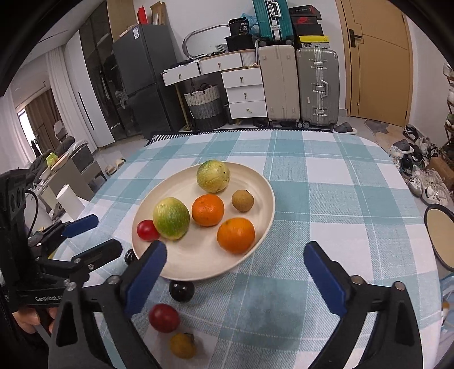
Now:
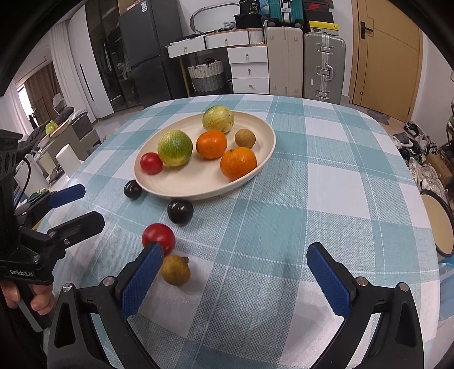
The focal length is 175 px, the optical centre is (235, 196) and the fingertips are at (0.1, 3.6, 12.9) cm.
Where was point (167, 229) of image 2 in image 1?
[171, 310]
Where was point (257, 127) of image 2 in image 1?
[255, 181]
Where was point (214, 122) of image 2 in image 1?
[209, 182]
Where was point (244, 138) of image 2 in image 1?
[241, 202]
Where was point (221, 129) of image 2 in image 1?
[216, 187]
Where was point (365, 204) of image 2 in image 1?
[369, 263]
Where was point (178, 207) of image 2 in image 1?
[179, 289]
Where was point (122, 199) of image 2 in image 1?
[124, 264]
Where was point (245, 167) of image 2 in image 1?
[242, 241]
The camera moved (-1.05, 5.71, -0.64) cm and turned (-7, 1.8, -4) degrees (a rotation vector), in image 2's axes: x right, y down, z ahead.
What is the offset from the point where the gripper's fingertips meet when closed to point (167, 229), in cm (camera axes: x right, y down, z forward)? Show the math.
In image 1: (171, 310)
Lens distortion: too large to triangulate
Depth: about 14.5 cm
Right of the camera: about -6.0 cm
Down from the camera: about 2.9 cm
Offset = (right, down, depth) - fingertips = (-6.0, 2.9, 14.5) - (0.1, 3.6, 12.9) = (-6.1, -0.7, 1.6) cm
Between the fingers? no
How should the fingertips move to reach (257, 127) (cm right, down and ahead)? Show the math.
In image 1: (255, 181)
Lens distortion: too large to triangulate
Depth: about 25.2 cm
Right of the camera: about 3.4 cm
Down from the camera: about -10.6 cm
Offset = (right, down, depth) - fingertips = (3.4, -10.6, 25.2) - (0.1, 3.6, 12.9) = (3.3, -14.2, 12.3) cm
Between the fingers? no
